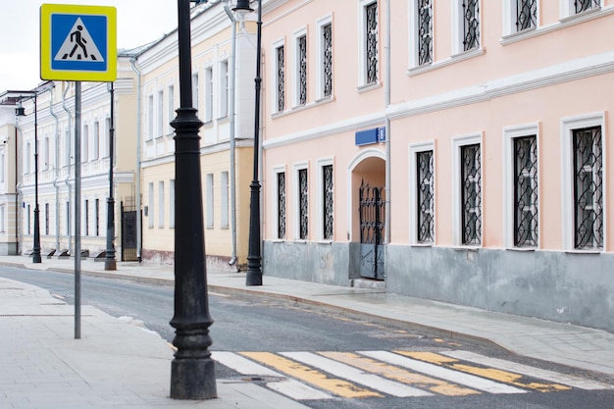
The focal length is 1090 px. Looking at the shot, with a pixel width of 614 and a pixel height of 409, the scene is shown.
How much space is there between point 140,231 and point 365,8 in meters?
23.3

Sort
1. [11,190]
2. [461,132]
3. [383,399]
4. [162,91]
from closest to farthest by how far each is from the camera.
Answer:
[383,399] < [461,132] < [162,91] < [11,190]

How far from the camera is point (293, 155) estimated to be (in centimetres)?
2922

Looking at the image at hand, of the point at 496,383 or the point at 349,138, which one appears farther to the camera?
the point at 349,138

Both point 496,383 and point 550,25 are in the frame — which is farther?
point 550,25

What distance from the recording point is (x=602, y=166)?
1577 cm

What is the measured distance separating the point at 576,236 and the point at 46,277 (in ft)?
74.8

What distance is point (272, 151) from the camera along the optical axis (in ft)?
101

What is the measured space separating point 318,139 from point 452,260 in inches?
324

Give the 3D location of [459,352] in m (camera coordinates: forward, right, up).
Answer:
(13.84, 1.93, -1.88)

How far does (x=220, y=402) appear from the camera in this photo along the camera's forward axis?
8.98 m

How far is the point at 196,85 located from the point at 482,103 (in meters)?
20.3

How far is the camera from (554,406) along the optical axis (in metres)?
9.66

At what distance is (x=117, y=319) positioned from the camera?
1642 centimetres

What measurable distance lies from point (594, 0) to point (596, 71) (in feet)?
3.76

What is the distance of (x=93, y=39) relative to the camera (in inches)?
486

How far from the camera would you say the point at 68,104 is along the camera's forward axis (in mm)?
57250

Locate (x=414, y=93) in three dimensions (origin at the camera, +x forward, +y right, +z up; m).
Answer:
(22.05, 2.17, 2.24)

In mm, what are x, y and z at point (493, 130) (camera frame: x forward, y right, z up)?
(18906, 3238, 1275)

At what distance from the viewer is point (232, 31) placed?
33.5 metres

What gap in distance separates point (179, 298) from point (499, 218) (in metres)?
10.5

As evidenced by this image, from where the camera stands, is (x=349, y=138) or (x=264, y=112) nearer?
(x=349, y=138)

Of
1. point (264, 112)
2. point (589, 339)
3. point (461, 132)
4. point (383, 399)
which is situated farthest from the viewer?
point (264, 112)
